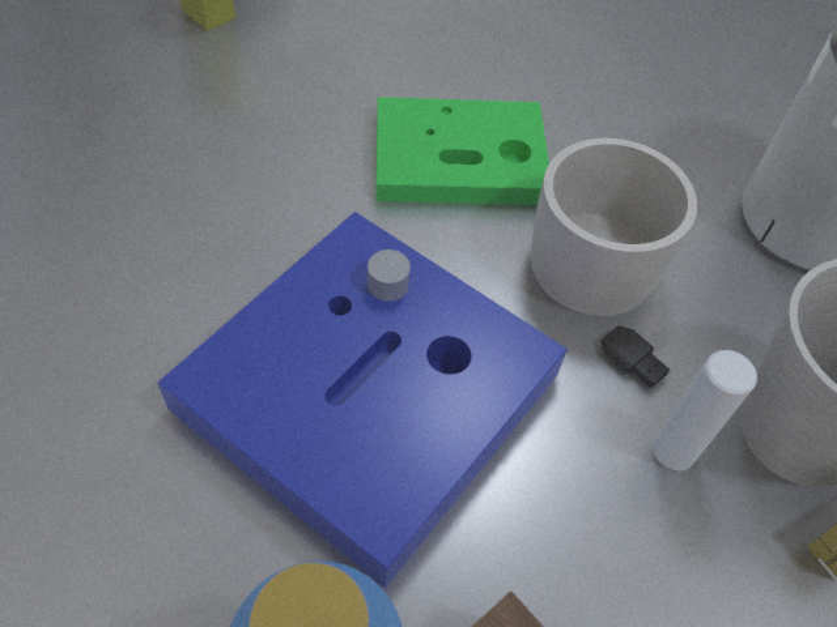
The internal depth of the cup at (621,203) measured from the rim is 0.05 meters.
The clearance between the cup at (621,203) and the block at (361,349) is 0.03 meters.
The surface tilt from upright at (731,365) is 90 deg.
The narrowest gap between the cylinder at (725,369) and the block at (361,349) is 0.05 meters.
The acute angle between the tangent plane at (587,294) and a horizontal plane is 85 deg.
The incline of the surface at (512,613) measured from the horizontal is 0 deg.
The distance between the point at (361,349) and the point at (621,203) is 0.16 meters.
